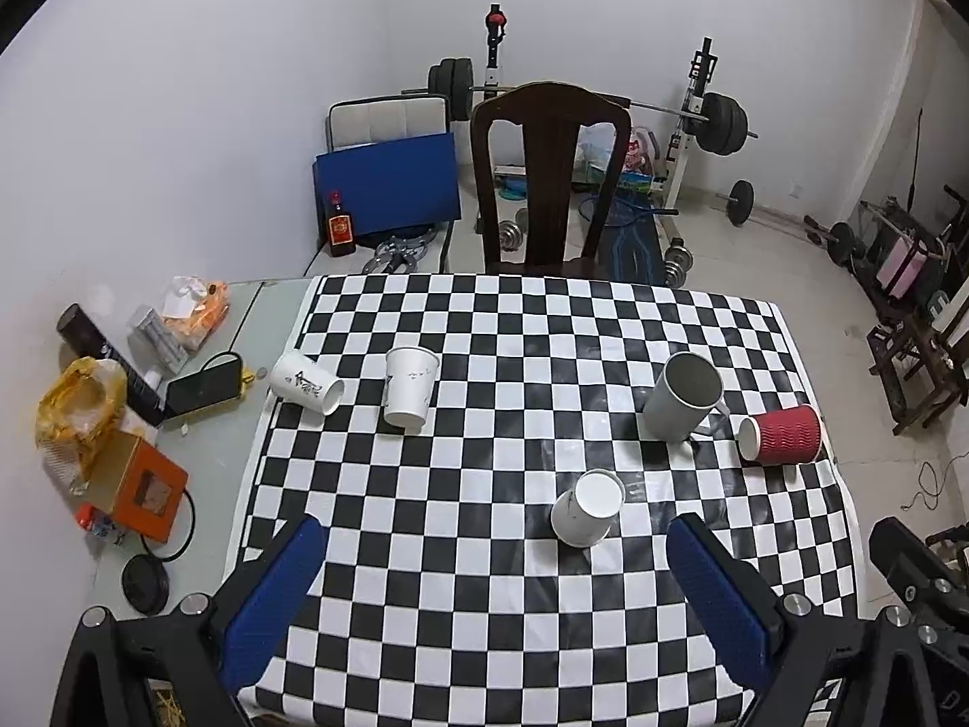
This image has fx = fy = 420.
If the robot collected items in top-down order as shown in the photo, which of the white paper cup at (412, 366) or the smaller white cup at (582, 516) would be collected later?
the smaller white cup

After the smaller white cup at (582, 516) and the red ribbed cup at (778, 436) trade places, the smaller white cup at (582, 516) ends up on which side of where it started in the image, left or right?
right

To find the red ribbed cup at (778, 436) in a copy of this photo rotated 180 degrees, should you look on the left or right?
left

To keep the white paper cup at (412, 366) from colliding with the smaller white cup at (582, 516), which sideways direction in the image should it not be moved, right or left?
right

